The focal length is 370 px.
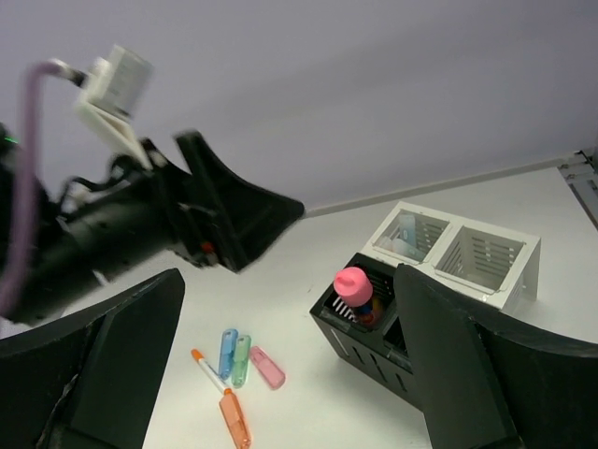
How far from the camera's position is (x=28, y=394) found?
2.57 inches

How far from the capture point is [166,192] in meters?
0.244

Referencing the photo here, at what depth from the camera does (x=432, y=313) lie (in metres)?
0.106

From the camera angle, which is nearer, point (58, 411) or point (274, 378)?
point (58, 411)

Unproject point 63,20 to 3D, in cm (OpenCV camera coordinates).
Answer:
(-39.6, -34.5, 60.8)

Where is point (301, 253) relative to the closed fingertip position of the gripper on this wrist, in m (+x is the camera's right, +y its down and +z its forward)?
(0.006, 0.033, 0.579)

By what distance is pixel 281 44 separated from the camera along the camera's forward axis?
1.953ft

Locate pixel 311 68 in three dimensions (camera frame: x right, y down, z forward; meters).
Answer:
(0.018, -0.266, 0.618)

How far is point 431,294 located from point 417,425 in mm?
420

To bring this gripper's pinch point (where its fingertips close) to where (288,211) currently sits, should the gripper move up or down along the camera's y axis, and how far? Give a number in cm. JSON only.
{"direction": "up", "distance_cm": 3.1}

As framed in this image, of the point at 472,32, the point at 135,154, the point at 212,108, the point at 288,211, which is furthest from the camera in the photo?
the point at 212,108

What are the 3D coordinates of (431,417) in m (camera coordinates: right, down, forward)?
(0.039, 0.057, 0.109)

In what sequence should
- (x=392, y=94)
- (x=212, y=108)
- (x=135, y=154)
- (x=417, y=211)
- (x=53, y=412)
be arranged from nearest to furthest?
(x=53, y=412)
(x=135, y=154)
(x=417, y=211)
(x=392, y=94)
(x=212, y=108)

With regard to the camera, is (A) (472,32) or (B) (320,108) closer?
(A) (472,32)

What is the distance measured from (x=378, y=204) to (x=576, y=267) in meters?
0.348

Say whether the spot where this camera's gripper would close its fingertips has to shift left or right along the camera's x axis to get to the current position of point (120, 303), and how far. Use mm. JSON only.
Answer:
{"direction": "left", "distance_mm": 46}

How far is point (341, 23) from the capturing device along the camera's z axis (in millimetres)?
563

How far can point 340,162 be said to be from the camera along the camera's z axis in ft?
2.434

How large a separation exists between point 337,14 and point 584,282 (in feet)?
1.693

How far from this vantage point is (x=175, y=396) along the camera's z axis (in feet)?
1.983

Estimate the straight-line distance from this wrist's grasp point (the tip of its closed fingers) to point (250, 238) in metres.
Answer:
0.128

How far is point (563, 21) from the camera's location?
0.523 m

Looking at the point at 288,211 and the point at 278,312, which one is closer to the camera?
the point at 288,211

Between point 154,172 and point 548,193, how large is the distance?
0.625 metres

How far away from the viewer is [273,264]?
0.738 meters

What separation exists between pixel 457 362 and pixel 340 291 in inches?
13.92

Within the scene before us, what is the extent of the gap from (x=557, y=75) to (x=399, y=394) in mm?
542
